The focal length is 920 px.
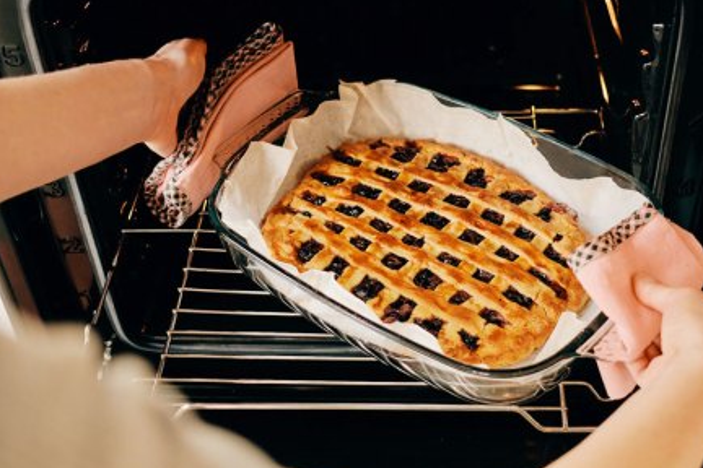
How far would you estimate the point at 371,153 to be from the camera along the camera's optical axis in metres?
1.21

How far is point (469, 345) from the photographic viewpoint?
99 centimetres

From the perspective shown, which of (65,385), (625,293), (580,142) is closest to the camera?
(65,385)

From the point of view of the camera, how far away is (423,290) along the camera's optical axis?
105 centimetres

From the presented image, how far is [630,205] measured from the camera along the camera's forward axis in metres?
1.00

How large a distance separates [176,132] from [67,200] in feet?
0.48

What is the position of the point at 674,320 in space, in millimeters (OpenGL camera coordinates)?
(276, -74, -769)

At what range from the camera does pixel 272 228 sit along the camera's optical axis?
1129 millimetres

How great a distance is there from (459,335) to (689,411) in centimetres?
36

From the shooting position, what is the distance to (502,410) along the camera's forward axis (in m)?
1.10

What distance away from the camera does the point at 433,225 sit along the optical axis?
3.70 feet

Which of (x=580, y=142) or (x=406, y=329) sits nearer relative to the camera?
(x=406, y=329)

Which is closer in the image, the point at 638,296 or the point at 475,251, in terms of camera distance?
the point at 638,296

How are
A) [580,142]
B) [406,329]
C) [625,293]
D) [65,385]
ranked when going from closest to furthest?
1. [65,385]
2. [625,293]
3. [406,329]
4. [580,142]

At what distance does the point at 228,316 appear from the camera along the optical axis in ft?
3.99

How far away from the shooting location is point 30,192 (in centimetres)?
103

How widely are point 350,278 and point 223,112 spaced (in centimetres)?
24

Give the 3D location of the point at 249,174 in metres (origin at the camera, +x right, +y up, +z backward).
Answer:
(-0.12, 0.07, -1.13)

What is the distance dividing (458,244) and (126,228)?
417 millimetres

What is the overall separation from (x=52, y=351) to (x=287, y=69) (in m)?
0.74

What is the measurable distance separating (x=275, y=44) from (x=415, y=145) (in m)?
0.25

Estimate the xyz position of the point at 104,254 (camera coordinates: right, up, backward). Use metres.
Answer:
(-0.28, -0.02, -1.06)
